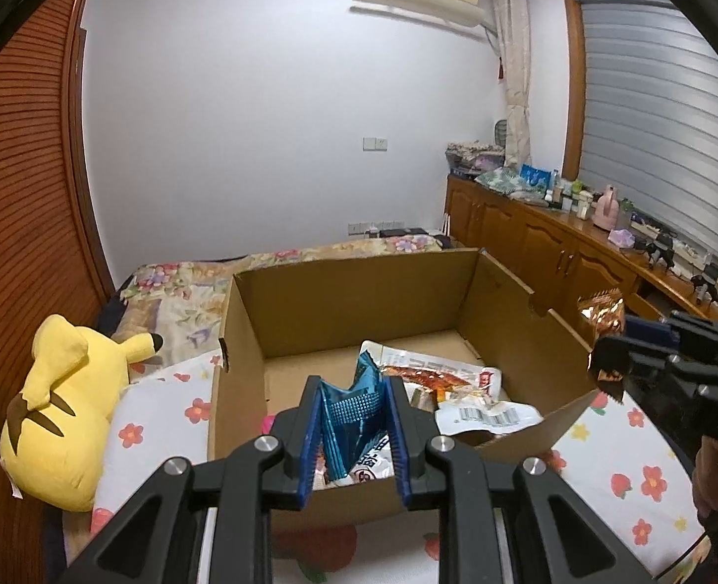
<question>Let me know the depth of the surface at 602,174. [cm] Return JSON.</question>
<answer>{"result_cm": 124.6}</answer>
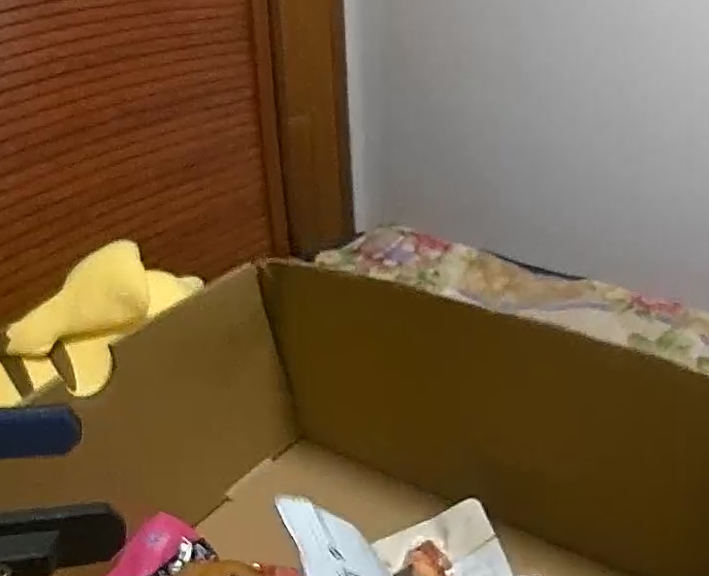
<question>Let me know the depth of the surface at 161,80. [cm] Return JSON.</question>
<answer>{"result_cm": 97.2}</answer>
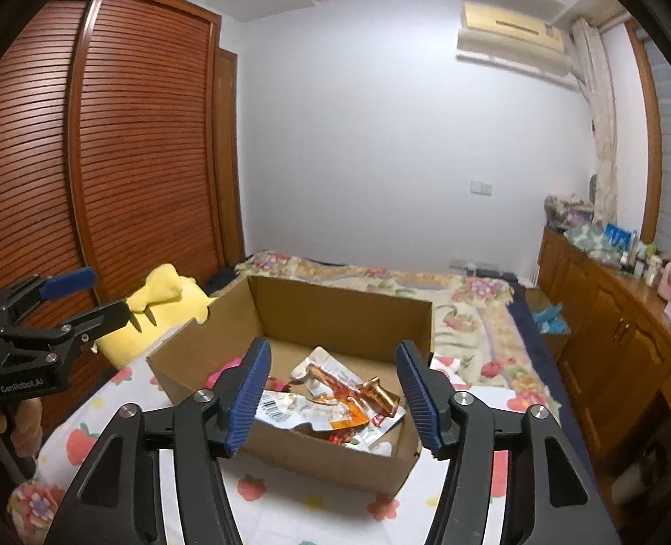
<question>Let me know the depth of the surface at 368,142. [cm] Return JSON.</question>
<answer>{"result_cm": 178.5}</answer>
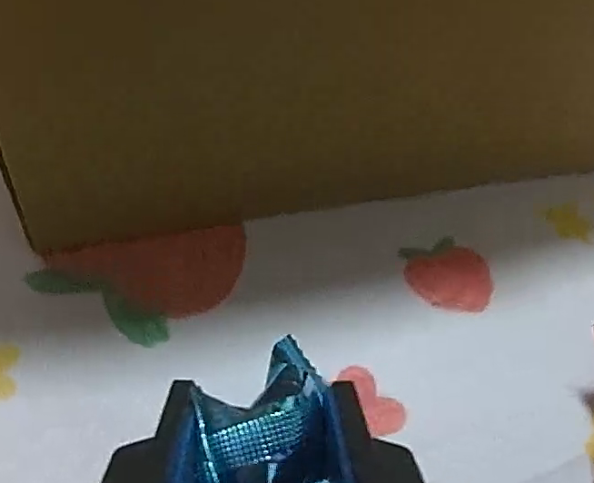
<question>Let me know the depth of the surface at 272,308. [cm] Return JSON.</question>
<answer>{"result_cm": 18.1}</answer>
